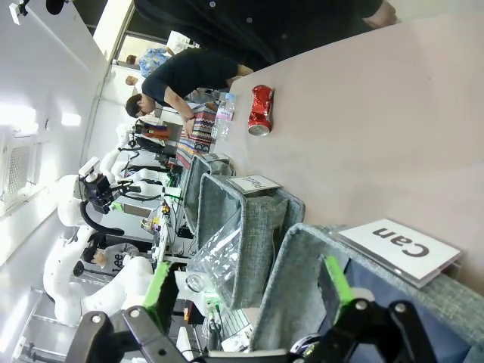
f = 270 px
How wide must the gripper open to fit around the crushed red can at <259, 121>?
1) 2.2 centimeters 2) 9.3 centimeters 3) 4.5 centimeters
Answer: 3)
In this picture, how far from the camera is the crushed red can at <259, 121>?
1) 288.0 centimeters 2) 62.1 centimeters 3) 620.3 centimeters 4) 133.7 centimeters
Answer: 2)
